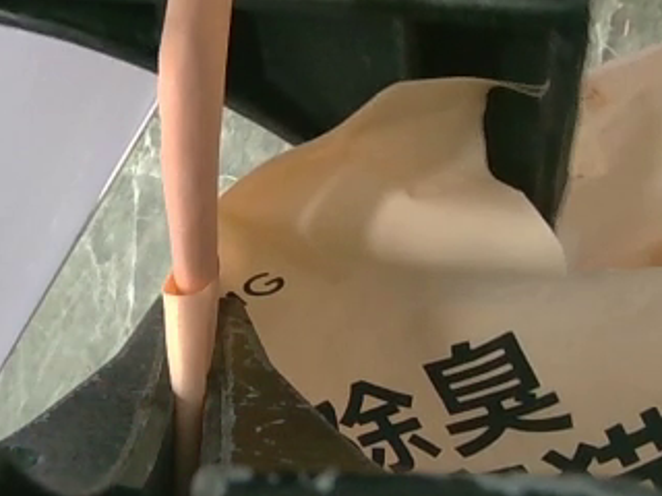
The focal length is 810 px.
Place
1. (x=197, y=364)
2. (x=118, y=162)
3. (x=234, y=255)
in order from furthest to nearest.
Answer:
(x=118, y=162), (x=234, y=255), (x=197, y=364)

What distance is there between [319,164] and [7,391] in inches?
23.82

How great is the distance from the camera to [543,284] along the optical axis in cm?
15.6

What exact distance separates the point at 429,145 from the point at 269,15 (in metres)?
0.04

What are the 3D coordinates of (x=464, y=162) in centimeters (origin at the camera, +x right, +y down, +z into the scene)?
(2.3, -1.5, 14.4)

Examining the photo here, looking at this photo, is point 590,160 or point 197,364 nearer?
point 197,364

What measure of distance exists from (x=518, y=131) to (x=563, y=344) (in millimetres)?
46

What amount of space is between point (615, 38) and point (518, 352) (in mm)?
276

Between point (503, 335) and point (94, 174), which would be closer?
point (503, 335)

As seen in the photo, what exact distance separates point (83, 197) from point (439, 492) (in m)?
0.70

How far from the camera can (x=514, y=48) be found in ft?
0.41

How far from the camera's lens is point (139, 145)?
0.67 m

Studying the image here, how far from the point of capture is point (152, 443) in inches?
3.13

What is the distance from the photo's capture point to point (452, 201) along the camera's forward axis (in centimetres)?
14.6

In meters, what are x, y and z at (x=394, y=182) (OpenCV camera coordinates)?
(0.011, -0.011, 0.143)

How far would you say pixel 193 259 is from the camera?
0.10 meters

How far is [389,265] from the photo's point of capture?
0.489ft

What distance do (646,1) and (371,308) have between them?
0.976ft

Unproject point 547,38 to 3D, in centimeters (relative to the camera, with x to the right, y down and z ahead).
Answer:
(3.1, -3.0, 11.9)

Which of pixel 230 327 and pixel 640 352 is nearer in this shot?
pixel 230 327

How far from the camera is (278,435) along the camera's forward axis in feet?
0.27

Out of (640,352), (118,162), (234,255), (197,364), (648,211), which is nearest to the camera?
(197,364)

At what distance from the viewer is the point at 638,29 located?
381 mm
